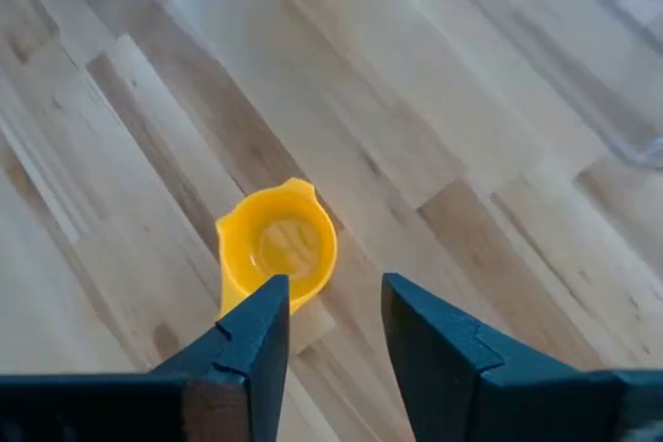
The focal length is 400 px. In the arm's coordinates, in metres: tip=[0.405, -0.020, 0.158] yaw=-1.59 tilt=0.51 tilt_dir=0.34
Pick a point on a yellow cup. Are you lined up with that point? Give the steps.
Yellow cup: at (276, 231)
Where the gripper would land: (365, 278)
Error right in the image ~ -0.061 m
Error up in the image ~ 0.032 m
Image right, in the arm's axes = (cos(yaw), sin(yaw)) = (cos(-1.59), sin(-1.59)) = (-0.019, -1.000)
Image up, in the arm's axes = (-sin(yaw), cos(yaw)) = (1.000, -0.019)
Move = error right * image right + error up * image up = -0.061 * (-0.019, -1.000) + 0.032 * (1.000, -0.019) = (0.033, 0.060) m
New position = tip + move = (0.405, -0.020) + (0.033, 0.060) = (0.438, 0.040) m
Length of the move = sqrt(0.033**2 + 0.060**2) = 0.068 m
Lined up (within 0.02 m)? 0.068 >= 0.02, so no
